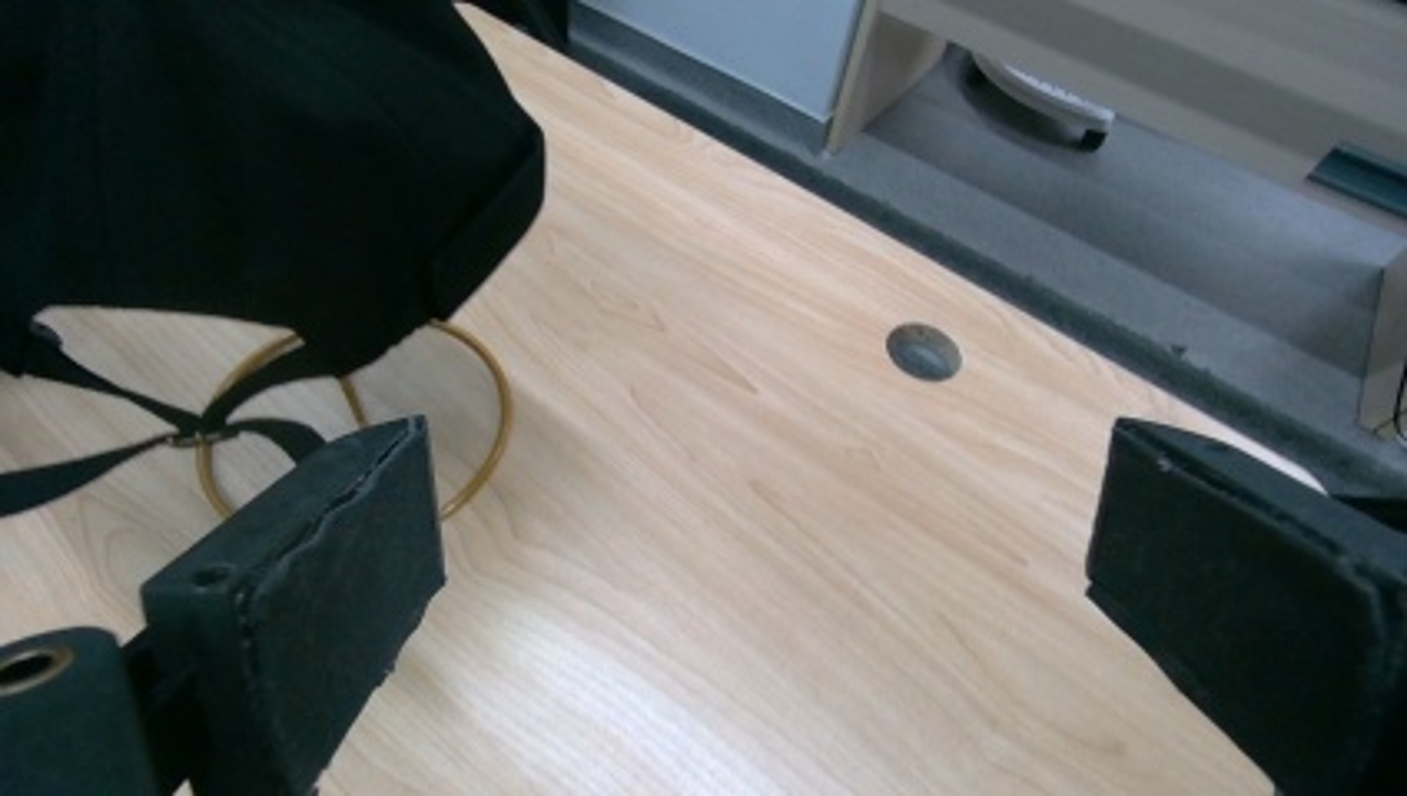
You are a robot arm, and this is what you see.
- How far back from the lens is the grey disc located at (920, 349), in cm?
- 47.7 cm or so.
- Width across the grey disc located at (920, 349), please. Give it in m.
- Close to 0.051 m.
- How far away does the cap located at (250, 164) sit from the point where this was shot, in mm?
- It's 193 mm away.
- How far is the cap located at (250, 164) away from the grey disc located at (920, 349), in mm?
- Estimated: 391 mm.
